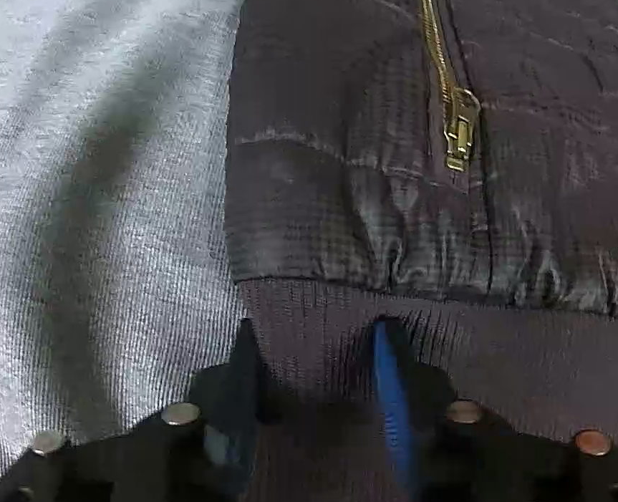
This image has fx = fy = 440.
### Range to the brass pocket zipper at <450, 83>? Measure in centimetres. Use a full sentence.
Measured from the camera, the brass pocket zipper at <450, 83> is 15.1 cm away.

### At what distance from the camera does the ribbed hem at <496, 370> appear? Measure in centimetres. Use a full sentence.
The photo places the ribbed hem at <496, 370> at a depth of 12.1 cm.

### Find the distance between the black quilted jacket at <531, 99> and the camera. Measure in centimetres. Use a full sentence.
The distance between the camera and the black quilted jacket at <531, 99> comes out to 15.6 cm.

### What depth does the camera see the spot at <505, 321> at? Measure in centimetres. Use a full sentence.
The spot at <505, 321> appears at a camera distance of 12.6 cm.

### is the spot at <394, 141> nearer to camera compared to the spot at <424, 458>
nope

